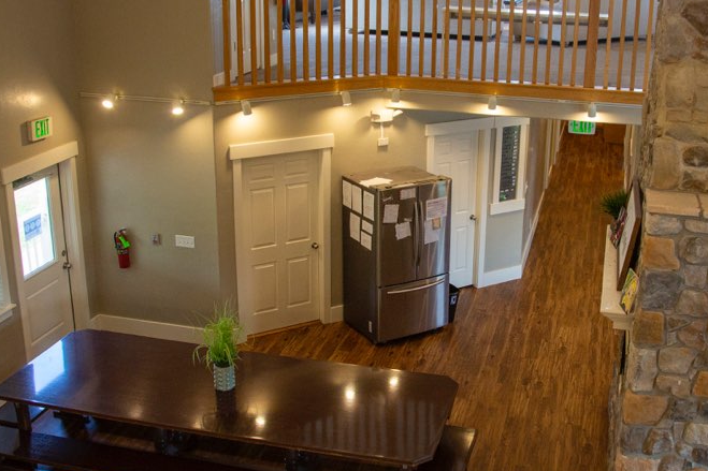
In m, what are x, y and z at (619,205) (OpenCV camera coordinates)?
(2.01, -0.23, 6.34)

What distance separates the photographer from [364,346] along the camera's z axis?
8.30 m

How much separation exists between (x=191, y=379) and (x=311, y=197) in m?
2.67

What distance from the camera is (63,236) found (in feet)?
26.2

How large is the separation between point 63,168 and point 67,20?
4.21ft

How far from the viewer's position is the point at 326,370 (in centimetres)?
628

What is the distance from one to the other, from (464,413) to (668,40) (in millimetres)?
3784

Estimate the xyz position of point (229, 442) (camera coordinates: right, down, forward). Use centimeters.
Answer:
(-85, 143, 617)

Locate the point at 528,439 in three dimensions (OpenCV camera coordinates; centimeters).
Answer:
(137, 160, 673)

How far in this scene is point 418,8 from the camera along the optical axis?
32.4 feet

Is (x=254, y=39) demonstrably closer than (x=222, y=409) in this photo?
No

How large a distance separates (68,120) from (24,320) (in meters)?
1.74

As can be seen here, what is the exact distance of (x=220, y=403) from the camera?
5.83 meters

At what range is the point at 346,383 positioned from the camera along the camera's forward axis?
6081mm

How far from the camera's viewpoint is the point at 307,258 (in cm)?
854

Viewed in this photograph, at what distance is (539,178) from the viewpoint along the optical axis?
11.7 meters

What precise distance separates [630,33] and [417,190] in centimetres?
394

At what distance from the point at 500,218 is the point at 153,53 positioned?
4137 millimetres

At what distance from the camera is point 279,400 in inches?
231

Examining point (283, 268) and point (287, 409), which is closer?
point (287, 409)

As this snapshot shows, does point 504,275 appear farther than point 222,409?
Yes

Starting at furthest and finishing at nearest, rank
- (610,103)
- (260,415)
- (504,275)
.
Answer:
(504,275)
(610,103)
(260,415)

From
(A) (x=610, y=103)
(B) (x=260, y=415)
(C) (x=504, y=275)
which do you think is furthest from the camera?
(C) (x=504, y=275)
